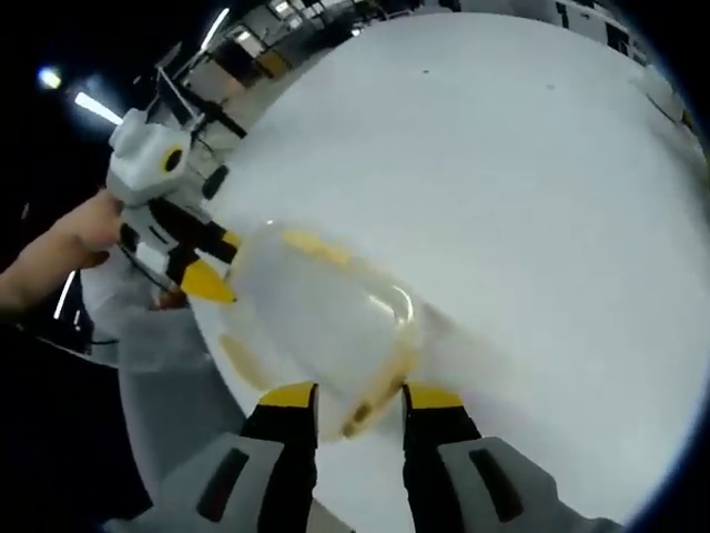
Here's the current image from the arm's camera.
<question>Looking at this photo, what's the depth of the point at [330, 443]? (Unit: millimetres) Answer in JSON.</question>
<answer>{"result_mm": 181}</answer>
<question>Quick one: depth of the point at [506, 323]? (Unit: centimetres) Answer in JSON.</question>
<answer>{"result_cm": 14.8}</answer>
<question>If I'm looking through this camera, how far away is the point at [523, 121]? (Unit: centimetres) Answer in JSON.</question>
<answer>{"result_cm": 17.9}</answer>
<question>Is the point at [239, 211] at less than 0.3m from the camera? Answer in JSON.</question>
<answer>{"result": false}</answer>
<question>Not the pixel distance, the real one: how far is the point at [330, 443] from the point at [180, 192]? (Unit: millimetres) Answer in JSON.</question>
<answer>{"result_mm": 304}</answer>
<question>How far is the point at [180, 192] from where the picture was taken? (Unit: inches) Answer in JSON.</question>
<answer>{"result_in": 7.6}</answer>
